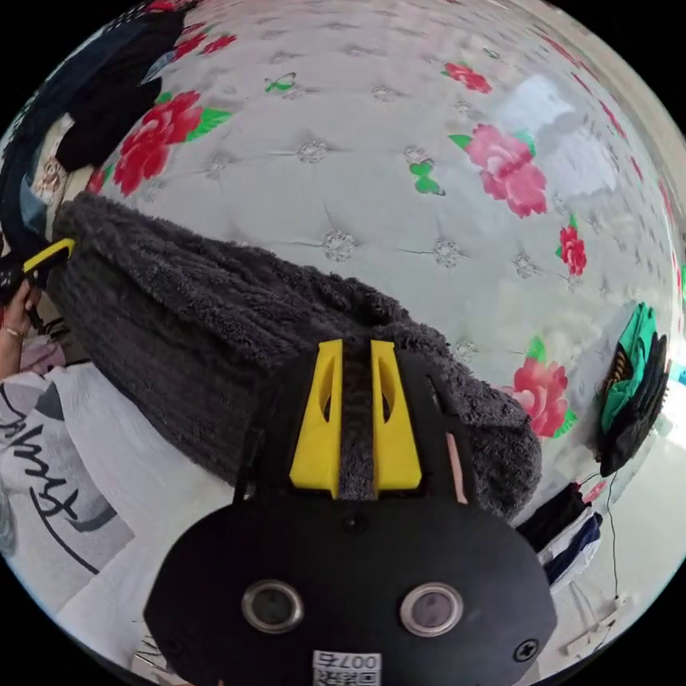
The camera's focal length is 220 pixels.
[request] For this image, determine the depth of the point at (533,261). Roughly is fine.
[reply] 0.23 metres.
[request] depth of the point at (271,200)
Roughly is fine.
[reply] 0.23 metres.
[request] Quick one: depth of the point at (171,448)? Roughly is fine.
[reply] 0.26 metres.
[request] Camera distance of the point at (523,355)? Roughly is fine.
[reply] 0.27 metres.
